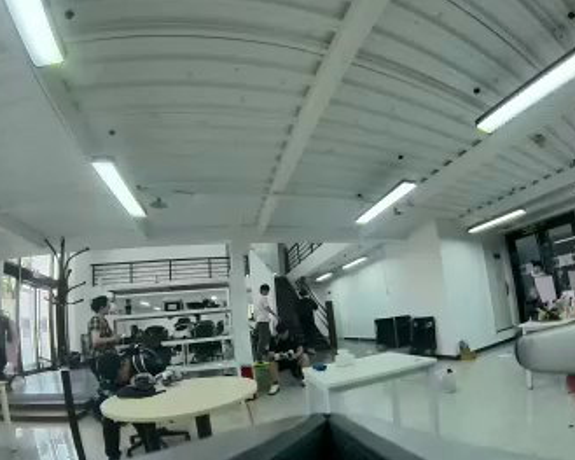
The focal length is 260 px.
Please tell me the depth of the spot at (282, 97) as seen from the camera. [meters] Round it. 2.1 m
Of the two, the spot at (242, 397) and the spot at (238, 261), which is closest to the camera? the spot at (242, 397)
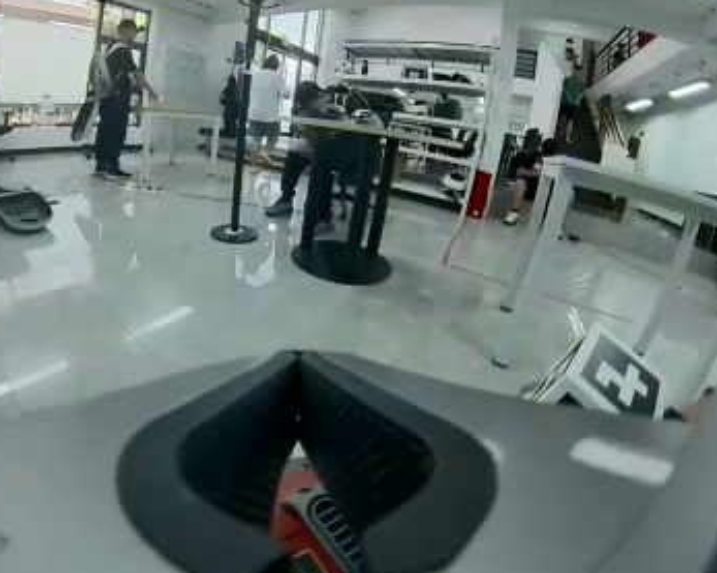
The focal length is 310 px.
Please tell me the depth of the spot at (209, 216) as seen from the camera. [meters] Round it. 1.9 m
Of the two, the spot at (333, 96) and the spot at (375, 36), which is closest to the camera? the spot at (333, 96)
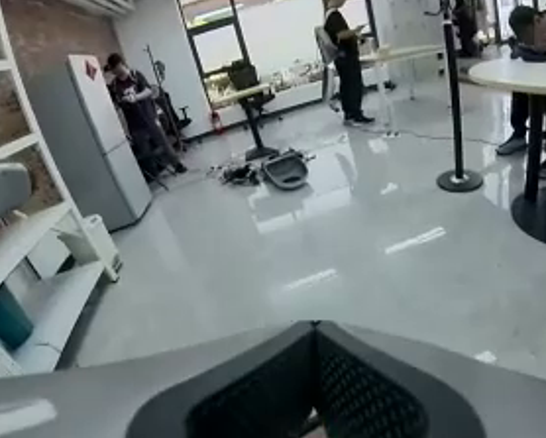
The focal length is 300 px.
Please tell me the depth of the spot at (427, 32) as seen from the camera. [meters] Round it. 3.9 m
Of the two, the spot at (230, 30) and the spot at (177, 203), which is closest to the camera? the spot at (177, 203)
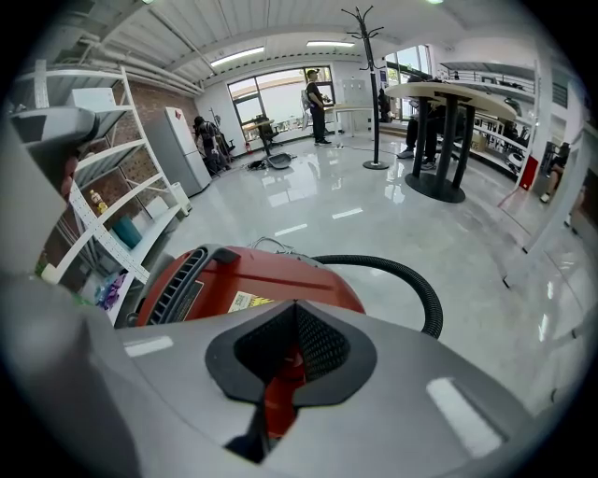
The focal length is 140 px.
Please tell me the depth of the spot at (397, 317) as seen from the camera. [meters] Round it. 0.4 m
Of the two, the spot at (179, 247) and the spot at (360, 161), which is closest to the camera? the spot at (179, 247)
